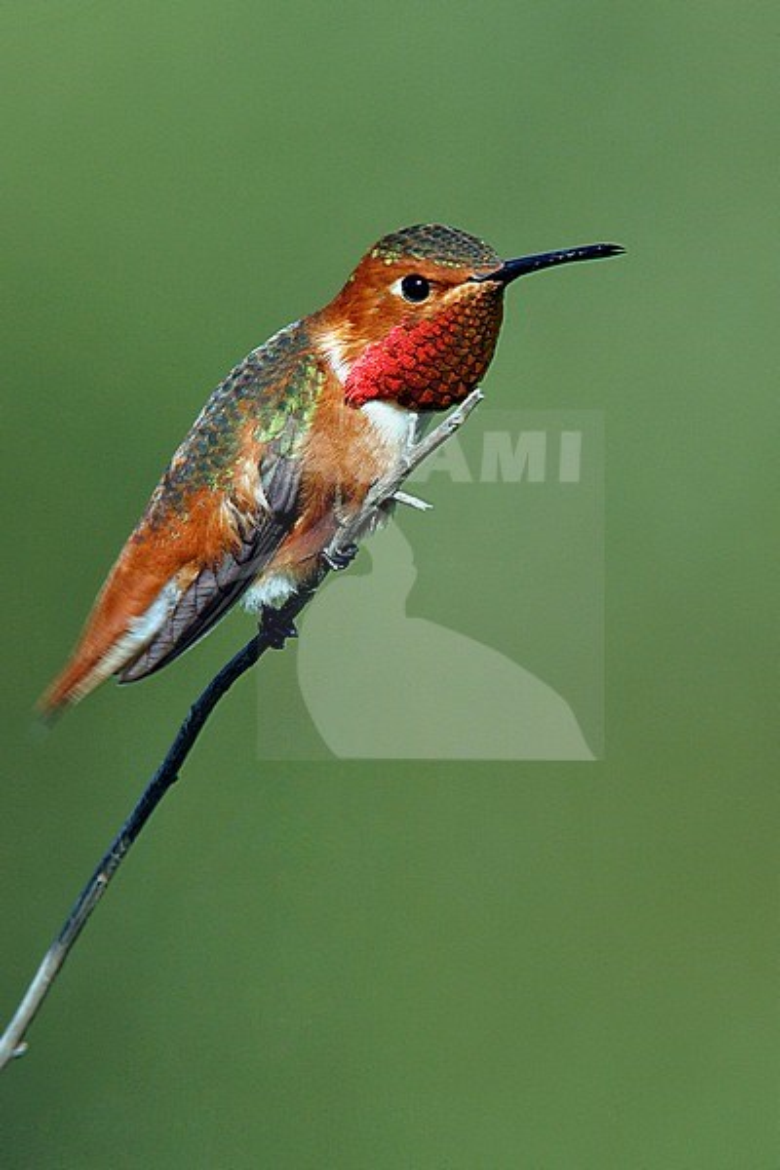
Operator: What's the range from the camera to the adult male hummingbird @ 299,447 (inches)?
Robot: roughly 11 inches
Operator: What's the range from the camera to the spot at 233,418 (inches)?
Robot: roughly 11 inches
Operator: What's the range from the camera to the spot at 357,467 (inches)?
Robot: roughly 11 inches
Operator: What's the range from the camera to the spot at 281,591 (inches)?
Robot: roughly 11 inches
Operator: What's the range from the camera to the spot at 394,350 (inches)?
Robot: roughly 10 inches
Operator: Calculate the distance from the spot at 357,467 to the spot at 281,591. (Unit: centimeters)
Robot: roughly 2 centimeters
